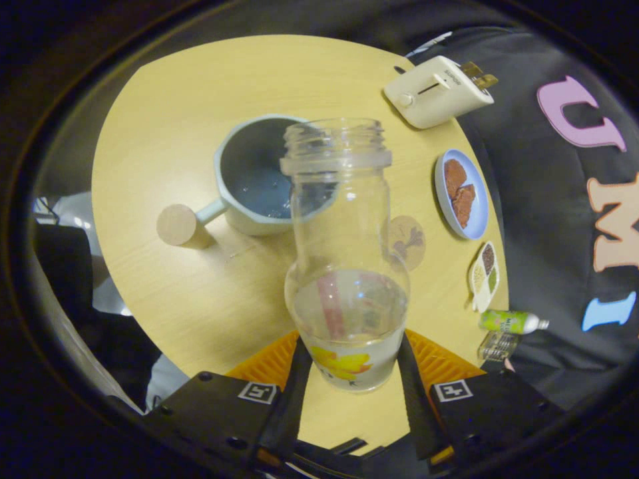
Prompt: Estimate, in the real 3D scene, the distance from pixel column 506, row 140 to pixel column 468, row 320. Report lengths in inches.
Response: 27.4 inches

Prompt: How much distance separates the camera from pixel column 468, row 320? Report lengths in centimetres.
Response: 38.4 centimetres

